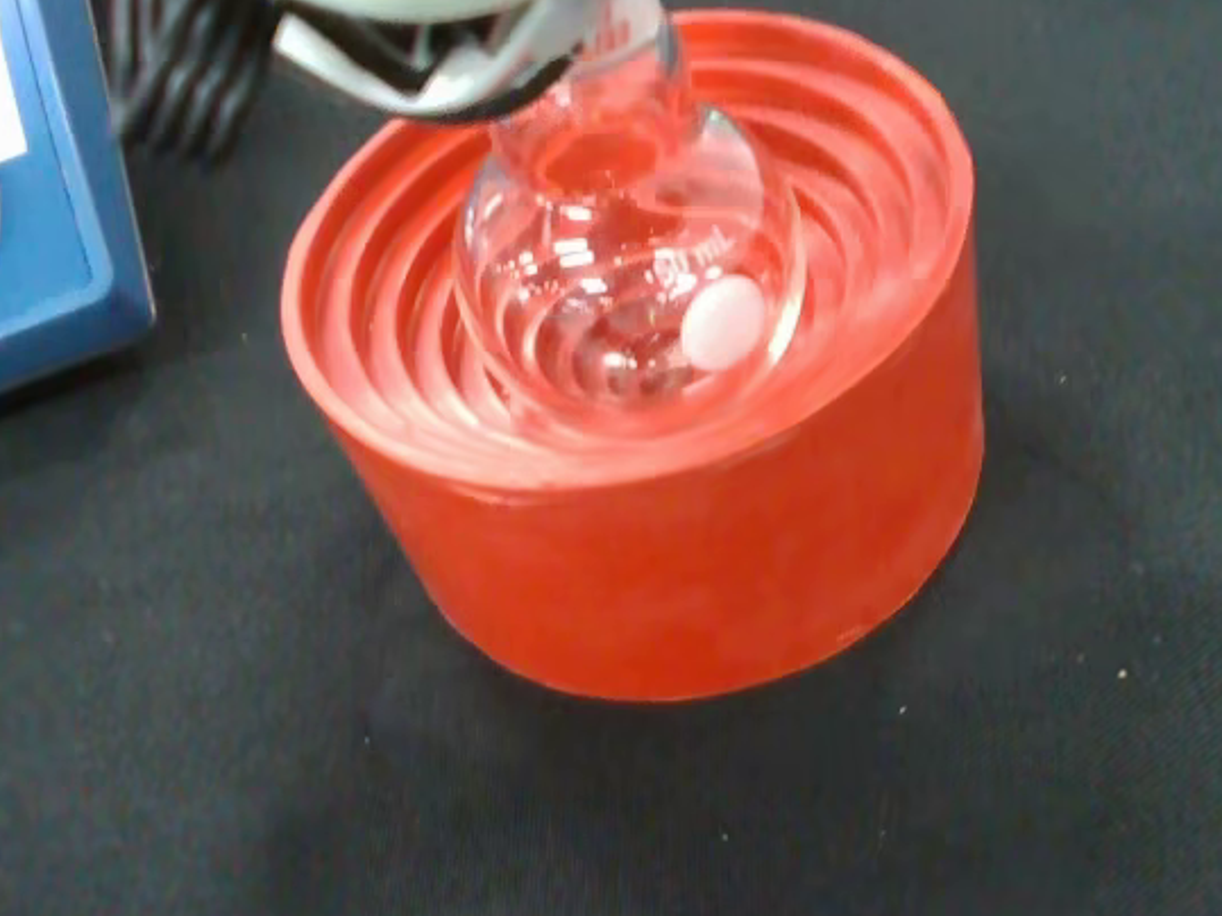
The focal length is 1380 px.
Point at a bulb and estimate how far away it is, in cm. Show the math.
Location: (633, 266)
Edge pixels: (465, 330), (753, 140)
Span in pixels = sqrt((753 - 465)**2 + (330 - 140)**2) = 345 px
Actual span ~ 4.7 cm
Depth = focal length * actual span / span in pixels = 1380 * 4.7 / 345 = 18.8 cm
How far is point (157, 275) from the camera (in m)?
0.282
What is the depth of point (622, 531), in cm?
16.3
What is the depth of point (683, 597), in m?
0.174
